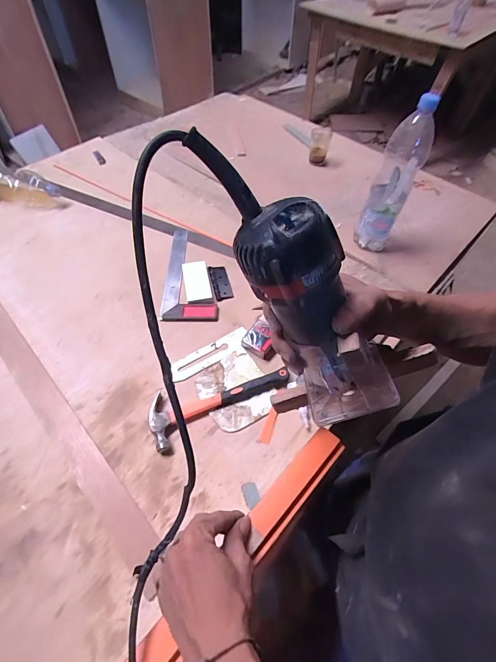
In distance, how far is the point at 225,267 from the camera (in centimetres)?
83.8

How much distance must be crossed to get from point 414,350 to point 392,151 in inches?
19.88

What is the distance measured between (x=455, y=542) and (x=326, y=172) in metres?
1.09

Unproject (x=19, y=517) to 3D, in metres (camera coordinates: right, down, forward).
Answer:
(-0.351, 0.285, 0.518)

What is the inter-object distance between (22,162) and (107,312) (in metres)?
2.27

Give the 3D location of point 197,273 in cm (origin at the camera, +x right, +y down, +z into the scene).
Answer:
(-12.2, -14.1, 81.4)

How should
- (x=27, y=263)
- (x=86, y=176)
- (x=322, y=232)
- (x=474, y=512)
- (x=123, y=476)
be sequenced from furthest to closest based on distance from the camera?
(x=86, y=176) → (x=27, y=263) → (x=123, y=476) → (x=474, y=512) → (x=322, y=232)

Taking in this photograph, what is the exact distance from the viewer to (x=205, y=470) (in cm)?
56.7

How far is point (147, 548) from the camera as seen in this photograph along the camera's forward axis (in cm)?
50.1

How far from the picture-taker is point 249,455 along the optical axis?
0.58 meters

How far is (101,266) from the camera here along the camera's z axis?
0.81m

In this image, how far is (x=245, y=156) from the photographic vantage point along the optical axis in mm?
1157

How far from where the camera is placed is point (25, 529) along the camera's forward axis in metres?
0.51

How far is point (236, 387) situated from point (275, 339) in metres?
0.33

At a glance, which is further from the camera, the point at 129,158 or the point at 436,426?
the point at 129,158

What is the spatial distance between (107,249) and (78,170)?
427mm

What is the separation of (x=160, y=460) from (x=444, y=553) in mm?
424

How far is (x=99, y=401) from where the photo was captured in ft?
2.06

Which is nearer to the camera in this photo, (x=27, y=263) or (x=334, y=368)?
(x=334, y=368)

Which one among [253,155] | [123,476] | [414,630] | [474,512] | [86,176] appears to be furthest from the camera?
[253,155]

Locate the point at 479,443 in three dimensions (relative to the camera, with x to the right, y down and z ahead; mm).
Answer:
(191, 93, 282)

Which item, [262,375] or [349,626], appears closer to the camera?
[349,626]

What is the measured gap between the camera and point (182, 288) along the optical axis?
801 mm
